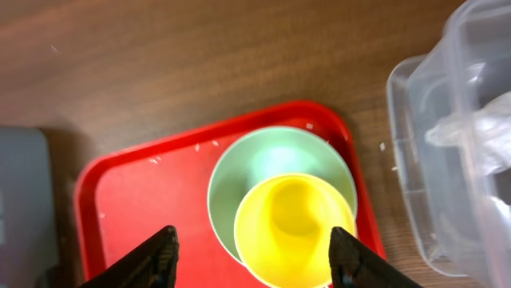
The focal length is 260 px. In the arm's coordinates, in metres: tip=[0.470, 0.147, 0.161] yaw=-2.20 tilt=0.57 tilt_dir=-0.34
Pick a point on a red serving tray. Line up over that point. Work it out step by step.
Red serving tray: at (140, 193)
Spot straight below the gripper: (282, 199)
Gap right in the image ≈ -0.156 m
Gap up in the image ≈ 0.000 m
Image right, in the arm's axes = (cos(yaw), sin(yaw)) = (cos(-2.20), sin(-2.20)) = (-0.589, -0.808)
Image up, in the arm's axes = (-sin(yaw), cos(yaw)) = (0.808, -0.589)
Move = gap right × image right + gap up × image up = -0.156 × (-0.589, -0.808) + 0.000 × (0.808, -0.589) = (0.092, 0.126) m
Target = tip + move = (0.470, 0.147) + (0.092, 0.126) = (0.562, 0.273) m
Distance to move = √(0.092² + 0.126²) = 0.156 m
Lined up already (within 0.02 m)? 0.156 ≥ 0.02, so no
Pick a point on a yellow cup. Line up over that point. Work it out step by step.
Yellow cup: at (293, 207)
Spot straight below the gripper: (282, 199)
Gap right in the image ≈ 0.009 m
Gap up in the image ≈ -0.008 m
Image right, in the arm's axes = (cos(yaw), sin(yaw)) = (cos(-2.20), sin(-2.20)) = (-0.589, -0.808)
Image up, in the arm's axes = (-sin(yaw), cos(yaw)) = (0.808, -0.589)
Move = gap right × image right + gap up × image up = 0.009 × (-0.589, -0.808) + (-0.008) × (0.808, -0.589) = (-0.012, -0.003) m
Target = tip + move = (0.470, 0.147) + (-0.012, -0.003) = (0.458, 0.144) m
Distance to move = √((-0.012)² + (-0.003)²) = 0.012 m
Lined up already (within 0.02 m)? 0.012 < 0.02, so yes
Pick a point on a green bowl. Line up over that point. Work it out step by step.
Green bowl: at (277, 150)
Spot straight below the gripper: (282, 199)
Gap right in the image ≈ -0.004 m
Gap up in the image ≈ 0.044 m
Image right, in the arm's axes = (cos(yaw), sin(yaw)) = (cos(-2.20), sin(-2.20)) = (-0.589, -0.808)
Image up, in the arm's axes = (-sin(yaw), cos(yaw)) = (0.808, -0.589)
Move = gap right × image right + gap up × image up = -0.004 × (-0.589, -0.808) + 0.044 × (0.808, -0.589) = (0.038, -0.023) m
Target = tip + move = (0.470, 0.147) + (0.038, -0.023) = (0.508, 0.124) m
Distance to move = √(0.038² + (-0.023)²) = 0.044 m
Lined up already (within 0.02 m)? 0.044 ≥ 0.02, so no
